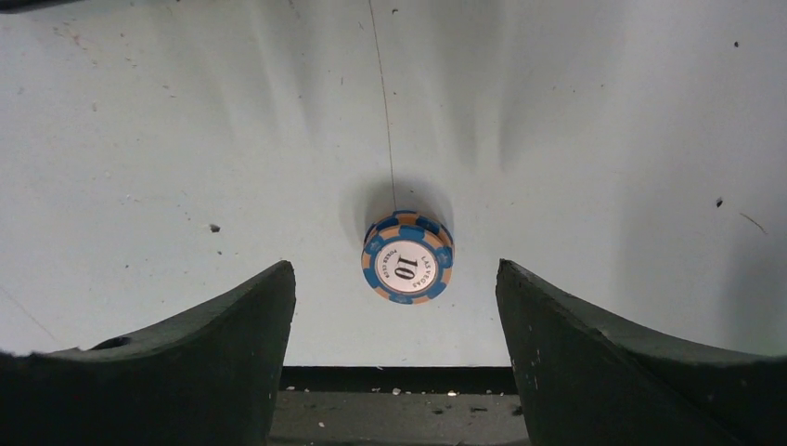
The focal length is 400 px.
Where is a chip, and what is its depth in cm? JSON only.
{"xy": [408, 242], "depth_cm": 17.0}
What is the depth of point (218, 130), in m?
0.178
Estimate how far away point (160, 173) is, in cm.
19.3
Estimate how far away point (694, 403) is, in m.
0.052
